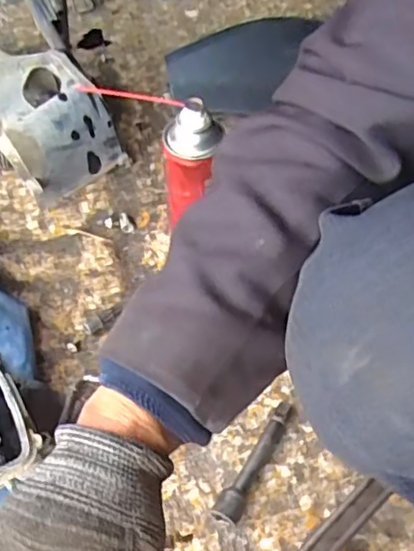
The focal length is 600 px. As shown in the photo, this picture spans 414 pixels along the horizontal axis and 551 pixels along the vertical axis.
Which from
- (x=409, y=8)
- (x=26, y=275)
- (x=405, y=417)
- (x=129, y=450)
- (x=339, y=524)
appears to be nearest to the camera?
(x=405, y=417)

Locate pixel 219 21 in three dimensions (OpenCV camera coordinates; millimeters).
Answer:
(15, -362, 940)

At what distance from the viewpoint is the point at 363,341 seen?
0.659 ft

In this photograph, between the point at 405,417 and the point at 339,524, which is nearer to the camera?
the point at 405,417

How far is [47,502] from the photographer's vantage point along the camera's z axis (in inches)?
8.51

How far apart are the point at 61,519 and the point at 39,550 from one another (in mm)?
14

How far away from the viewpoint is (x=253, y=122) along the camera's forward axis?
1.003 ft

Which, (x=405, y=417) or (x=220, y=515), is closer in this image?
(x=405, y=417)

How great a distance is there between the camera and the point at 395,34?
0.872ft

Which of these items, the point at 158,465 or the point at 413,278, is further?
the point at 158,465

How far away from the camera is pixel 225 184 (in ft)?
0.987

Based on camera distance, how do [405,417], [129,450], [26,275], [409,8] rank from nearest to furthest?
[405,417] < [129,450] < [409,8] < [26,275]

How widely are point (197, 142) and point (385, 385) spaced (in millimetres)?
406

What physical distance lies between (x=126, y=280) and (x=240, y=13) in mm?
500

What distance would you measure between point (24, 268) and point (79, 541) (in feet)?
1.621

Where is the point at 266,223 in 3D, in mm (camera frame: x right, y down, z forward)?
(27, -22, 284)

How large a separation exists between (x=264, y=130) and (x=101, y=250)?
404mm

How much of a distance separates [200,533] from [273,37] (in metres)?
0.603

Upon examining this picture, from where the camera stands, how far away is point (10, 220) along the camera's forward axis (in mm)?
705

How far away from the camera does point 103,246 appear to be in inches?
26.85

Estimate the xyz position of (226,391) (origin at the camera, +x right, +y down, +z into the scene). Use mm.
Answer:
(9, 54, 266)

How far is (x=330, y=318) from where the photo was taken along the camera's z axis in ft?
0.706

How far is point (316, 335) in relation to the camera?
0.220 meters
